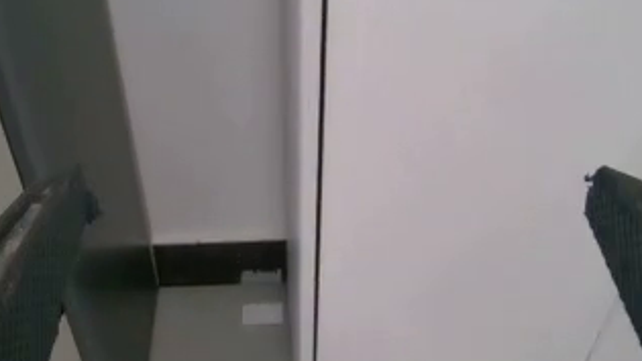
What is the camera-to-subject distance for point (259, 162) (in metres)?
0.836

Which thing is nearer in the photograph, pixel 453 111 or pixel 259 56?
pixel 453 111

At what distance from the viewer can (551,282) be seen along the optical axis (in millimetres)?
585

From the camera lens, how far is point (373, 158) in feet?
1.572

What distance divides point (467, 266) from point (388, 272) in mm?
67

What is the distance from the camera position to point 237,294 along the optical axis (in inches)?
36.24

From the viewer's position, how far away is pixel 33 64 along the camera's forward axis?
1.490ft

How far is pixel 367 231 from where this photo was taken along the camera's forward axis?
1.722ft

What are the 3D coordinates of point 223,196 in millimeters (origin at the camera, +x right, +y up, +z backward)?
(-129, -22, -868)

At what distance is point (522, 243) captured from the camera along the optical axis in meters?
0.549

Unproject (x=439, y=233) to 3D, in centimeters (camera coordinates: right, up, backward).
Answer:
(9.2, -4.3, -53.3)

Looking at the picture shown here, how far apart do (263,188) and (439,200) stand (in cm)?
38.8

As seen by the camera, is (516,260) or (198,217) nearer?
(516,260)

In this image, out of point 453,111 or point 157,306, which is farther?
point 157,306

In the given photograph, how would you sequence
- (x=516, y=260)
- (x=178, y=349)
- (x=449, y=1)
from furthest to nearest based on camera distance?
1. (x=178, y=349)
2. (x=516, y=260)
3. (x=449, y=1)

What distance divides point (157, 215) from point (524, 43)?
577 millimetres

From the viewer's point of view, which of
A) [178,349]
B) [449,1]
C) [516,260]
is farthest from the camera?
[178,349]

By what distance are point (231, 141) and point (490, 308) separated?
0.373m

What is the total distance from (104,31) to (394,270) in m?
0.378

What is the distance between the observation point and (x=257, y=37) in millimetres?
731

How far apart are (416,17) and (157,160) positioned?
48.9 cm

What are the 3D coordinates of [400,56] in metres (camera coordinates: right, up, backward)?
(0.049, 0.078, -0.430)

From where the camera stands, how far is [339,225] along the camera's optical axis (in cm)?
51.9
